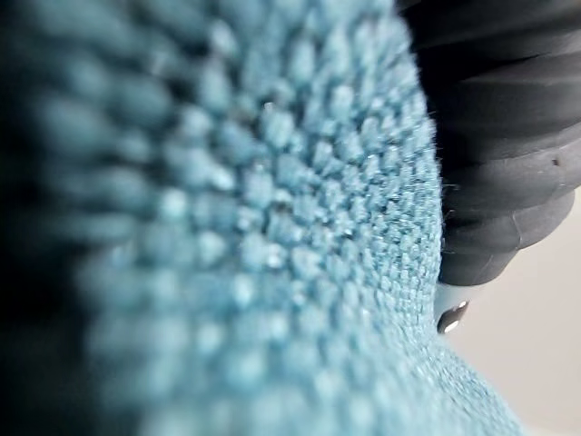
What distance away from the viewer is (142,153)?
3.9 cm

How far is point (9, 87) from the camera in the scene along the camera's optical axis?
0.035m

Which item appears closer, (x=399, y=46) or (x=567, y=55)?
(x=399, y=46)

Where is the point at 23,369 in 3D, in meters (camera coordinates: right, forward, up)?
(-0.035, 0.036, -0.017)

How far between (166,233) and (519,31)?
119 millimetres

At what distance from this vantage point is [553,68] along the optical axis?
0.096m

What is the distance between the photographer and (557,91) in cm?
9.8

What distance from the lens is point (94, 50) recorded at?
0.114 ft

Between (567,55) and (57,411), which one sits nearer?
(57,411)

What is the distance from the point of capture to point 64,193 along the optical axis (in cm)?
3.6

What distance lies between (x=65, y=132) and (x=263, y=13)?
33 mm

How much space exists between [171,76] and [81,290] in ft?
0.100

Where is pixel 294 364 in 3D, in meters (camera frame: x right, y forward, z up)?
(0.000, 0.038, -0.017)

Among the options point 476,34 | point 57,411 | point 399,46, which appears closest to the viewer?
point 57,411

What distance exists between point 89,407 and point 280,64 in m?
0.055

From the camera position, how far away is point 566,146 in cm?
11.5

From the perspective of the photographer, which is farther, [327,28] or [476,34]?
[476,34]

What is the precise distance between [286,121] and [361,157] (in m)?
0.025

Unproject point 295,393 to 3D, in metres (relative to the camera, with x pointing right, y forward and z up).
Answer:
(0.000, 0.036, -0.020)

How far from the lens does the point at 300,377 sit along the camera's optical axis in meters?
0.038

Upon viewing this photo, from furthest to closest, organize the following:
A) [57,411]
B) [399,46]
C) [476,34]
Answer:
[476,34], [399,46], [57,411]

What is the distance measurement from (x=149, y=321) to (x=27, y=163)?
24 millimetres

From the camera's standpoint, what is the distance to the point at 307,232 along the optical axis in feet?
0.179
